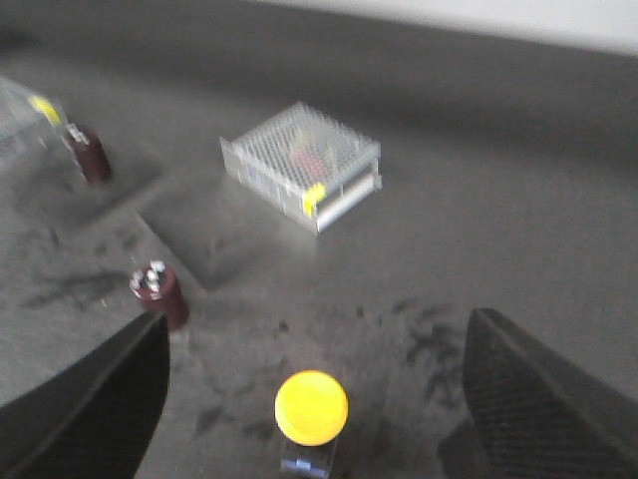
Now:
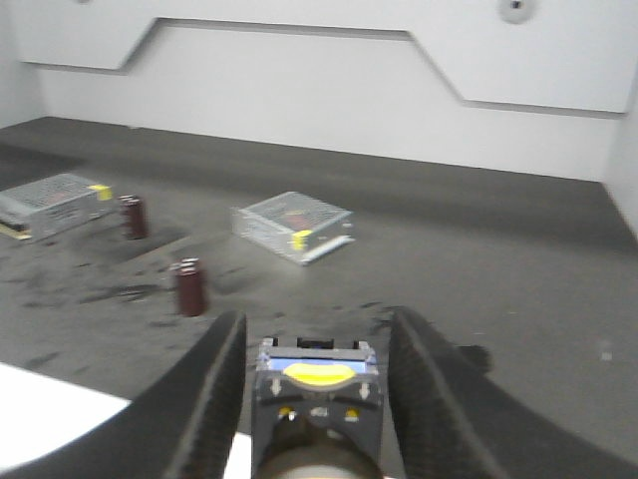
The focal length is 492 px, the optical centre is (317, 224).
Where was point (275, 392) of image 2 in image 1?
moved
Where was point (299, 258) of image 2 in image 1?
[311, 223]
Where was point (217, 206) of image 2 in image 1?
[204, 119]
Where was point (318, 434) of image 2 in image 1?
out of view
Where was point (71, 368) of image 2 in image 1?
hidden
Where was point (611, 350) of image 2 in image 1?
out of view
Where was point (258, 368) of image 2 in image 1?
moved
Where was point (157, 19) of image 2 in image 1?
out of view
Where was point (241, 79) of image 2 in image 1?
out of view
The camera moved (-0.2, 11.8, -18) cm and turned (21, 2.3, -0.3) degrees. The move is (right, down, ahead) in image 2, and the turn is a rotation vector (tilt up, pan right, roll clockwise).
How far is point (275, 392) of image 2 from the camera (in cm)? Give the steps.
Same point in image 1: it moved, so can't triangulate
Depth by eye ≈ 10.7 cm
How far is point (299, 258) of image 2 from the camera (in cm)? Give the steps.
Same point in image 1: (311, 223)
Lens distortion: small
Corrected for the turn = (311, 223) rotated by (-21, -2.3, 0.3) degrees = (289, 412)
Shift in y = 412 - 258 = 154 px
Pixels from centre = 412 - 224 = 188 px
Depth = (focal length * move down - pixels from centre * move ahead) / shift = (492 * 11.8 - 188 * (-18)) / 154 = (5805.6 - (-3384)) / 154 = 9189.6 / 154 = 59.7 cm
